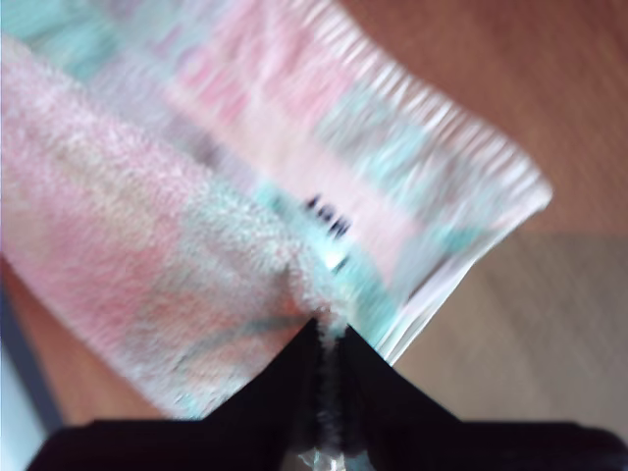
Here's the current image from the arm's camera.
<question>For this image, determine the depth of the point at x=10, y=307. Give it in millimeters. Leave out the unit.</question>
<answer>188</answer>
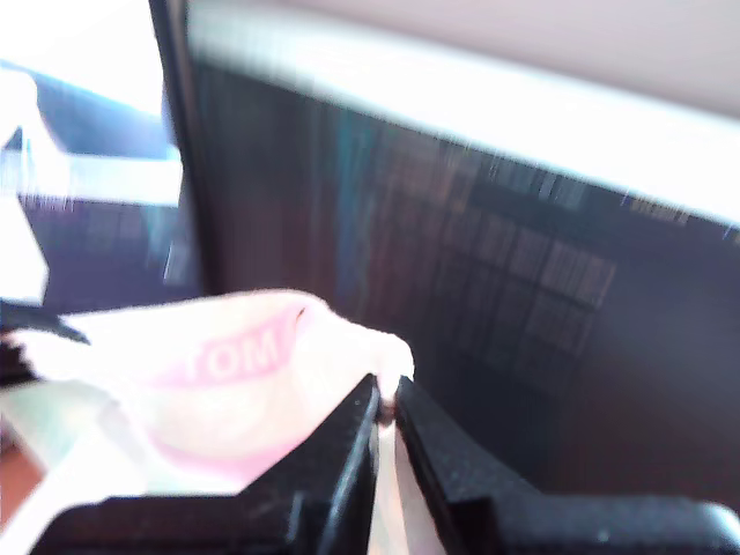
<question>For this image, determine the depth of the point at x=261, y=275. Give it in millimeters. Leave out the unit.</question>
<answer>408</answer>
